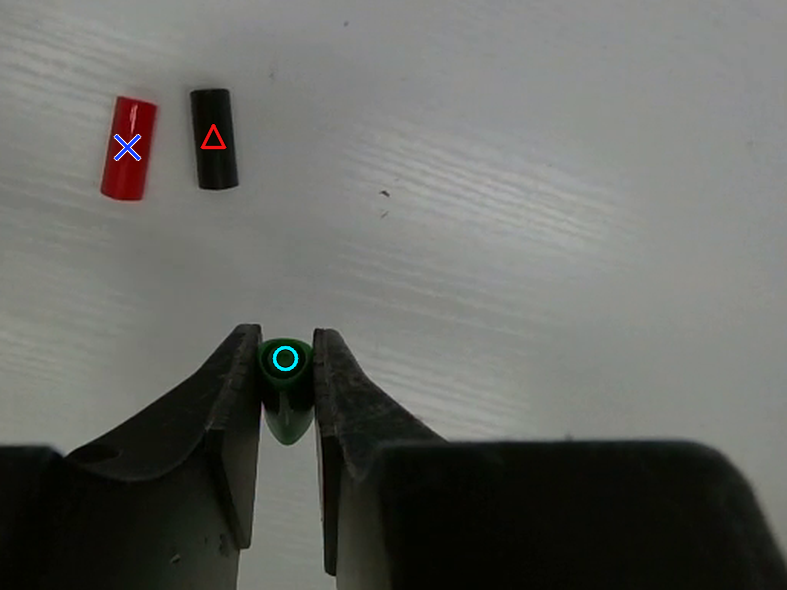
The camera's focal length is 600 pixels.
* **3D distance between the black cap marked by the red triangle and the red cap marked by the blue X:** 26 mm.
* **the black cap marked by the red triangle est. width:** 12 mm.
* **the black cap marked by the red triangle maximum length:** 30 mm.
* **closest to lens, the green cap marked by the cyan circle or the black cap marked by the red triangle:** The green cap.
